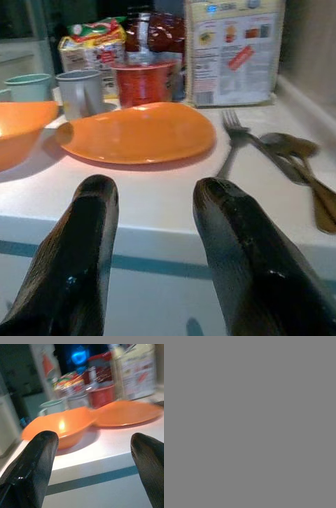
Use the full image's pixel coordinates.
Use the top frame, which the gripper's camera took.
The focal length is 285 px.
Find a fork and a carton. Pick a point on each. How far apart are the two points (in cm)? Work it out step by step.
Fork: at (231, 143), depth ≈ 35.7 cm
Carton: at (230, 49), depth ≈ 45.4 cm
Gap in the image plane ≈ 16.0 cm
Depth gap = 45.4 - 35.7 = 9.7 cm
Total distance = sqrt(gap in the image plane^2 + depth gap^2) = sqrt(16.0^2 + 9.7^2) = 18.7 cm
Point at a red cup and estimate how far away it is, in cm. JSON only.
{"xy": [144, 82], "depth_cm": 48.9}
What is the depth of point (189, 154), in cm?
32.0
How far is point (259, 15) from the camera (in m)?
0.43
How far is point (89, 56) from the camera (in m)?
0.59
